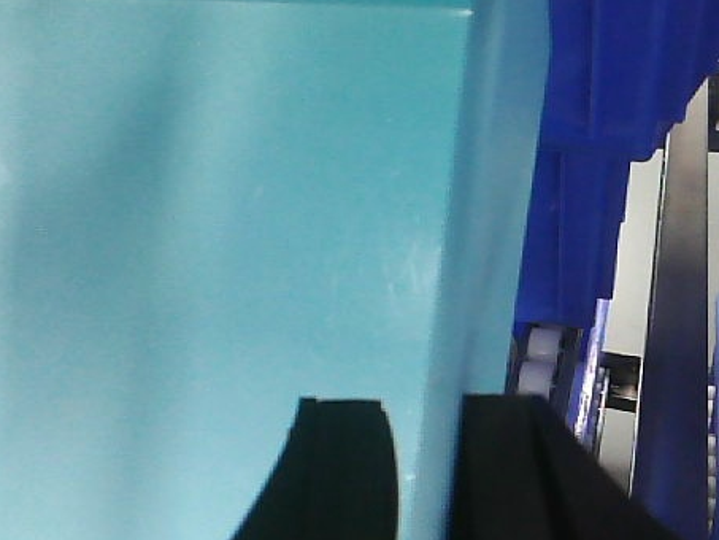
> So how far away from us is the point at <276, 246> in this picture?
~8.5 in.
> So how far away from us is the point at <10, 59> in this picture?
~9.5 in.
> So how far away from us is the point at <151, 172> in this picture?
~8.9 in.
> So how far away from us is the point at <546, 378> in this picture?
~21.1 in.
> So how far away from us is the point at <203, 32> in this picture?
~9.2 in.
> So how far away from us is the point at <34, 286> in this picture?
~9.1 in.
